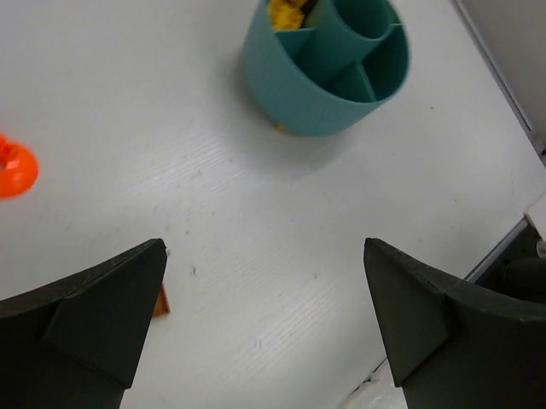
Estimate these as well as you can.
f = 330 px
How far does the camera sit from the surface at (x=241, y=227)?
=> 31.6 cm.
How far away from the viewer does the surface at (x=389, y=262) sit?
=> 11.7 cm.
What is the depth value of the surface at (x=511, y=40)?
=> 56.2 cm.
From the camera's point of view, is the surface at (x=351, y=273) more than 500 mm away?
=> No.
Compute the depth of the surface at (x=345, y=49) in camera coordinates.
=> 27.3 cm.
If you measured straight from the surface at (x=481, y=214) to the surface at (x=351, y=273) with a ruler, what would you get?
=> 23.3 cm.
